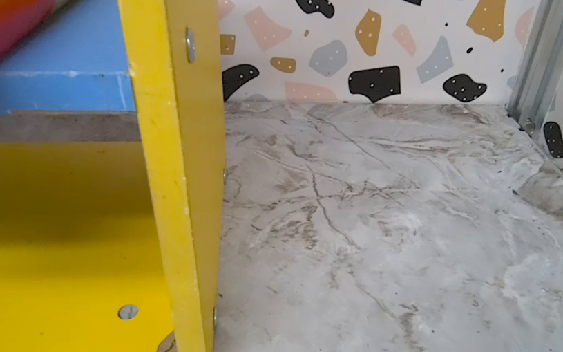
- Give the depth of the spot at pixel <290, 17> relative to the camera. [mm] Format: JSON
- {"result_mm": 470}
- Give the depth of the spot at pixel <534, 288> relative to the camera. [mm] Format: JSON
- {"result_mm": 267}
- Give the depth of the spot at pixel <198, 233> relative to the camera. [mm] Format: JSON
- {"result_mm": 178}
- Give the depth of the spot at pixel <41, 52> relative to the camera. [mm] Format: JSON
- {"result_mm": 143}
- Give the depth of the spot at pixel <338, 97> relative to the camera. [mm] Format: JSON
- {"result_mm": 509}
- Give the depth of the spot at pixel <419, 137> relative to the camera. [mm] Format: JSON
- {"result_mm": 413}
